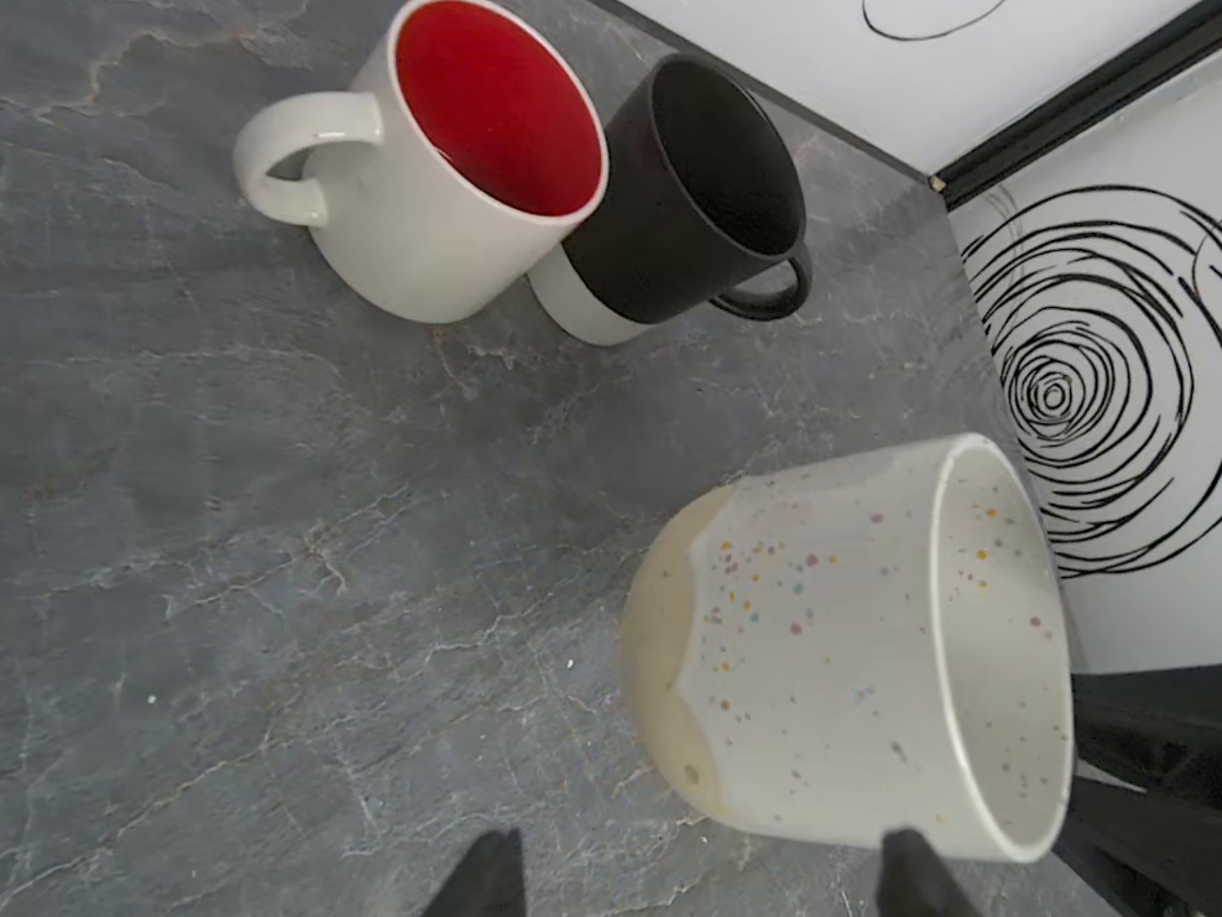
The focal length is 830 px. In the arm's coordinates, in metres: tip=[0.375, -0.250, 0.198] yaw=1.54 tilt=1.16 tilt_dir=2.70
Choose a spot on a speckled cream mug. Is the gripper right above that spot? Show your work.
Speckled cream mug: at (847, 670)
Spot straight below the gripper: (190, 905)
Offset right in the picture ~ 0.067 m
Offset up in the picture ~ 0.036 m
Picture right, in the arm's axes = (cos(yaw), sin(yaw)) = (cos(1.54), sin(1.54)) = (0.031, 1.000)
Picture up, in the arm's axes = (-sin(yaw), cos(yaw)) = (-1.000, 0.031)
Move = offset right * picture right + offset up * picture up = 0.067 * (0.031, 1.000) + 0.036 * (-1.000, 0.031) = (-0.034, 0.068) m
Target = tip + move = (0.375, -0.250) + (-0.034, 0.068) = (0.341, -0.182) m
Distance to move = sqrt((-0.034)**2 + 0.068**2) = 0.076 m
Lined up (within 0.02 m)? 0.076 >= 0.02, so no
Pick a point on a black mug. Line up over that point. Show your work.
Black mug: at (699, 215)
Spot straight below the gripper: (190, 905)
Offset right in the picture ~ 0.087 m
Offset up in the picture ~ 0.204 m
Picture right, in the arm's axes = (cos(yaw), sin(yaw)) = (cos(1.54), sin(1.54)) = (0.031, 1.000)
Picture up, in the arm's axes = (-sin(yaw), cos(yaw)) = (-1.000, 0.031)
Move = offset right * picture right + offset up * picture up = 0.087 * (0.031, 1.000) + 0.204 * (-1.000, 0.031) = (-0.201, 0.093) m
Target = tip + move = (0.375, -0.250) + (-0.201, 0.093) = (0.174, -0.157) m
Distance to move = sqrt((-0.201)**2 + 0.093**2) = 0.221 m
Lined up before moving (within 0.02 m)? 0.221 >= 0.02, so no
